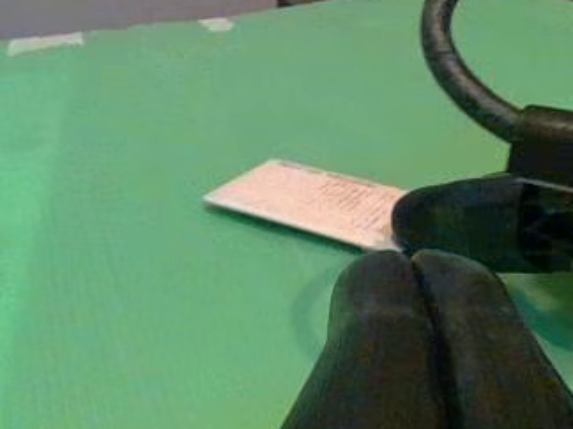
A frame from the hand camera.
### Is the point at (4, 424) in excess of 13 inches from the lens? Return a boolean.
False

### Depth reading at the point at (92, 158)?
13.1 inches

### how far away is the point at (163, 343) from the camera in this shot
8.9 inches

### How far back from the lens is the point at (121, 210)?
11.5 inches

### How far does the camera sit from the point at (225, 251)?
10.5 inches

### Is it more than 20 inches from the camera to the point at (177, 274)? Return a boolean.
False

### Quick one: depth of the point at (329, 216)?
10.7 inches

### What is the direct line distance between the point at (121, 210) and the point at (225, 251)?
2.1 inches

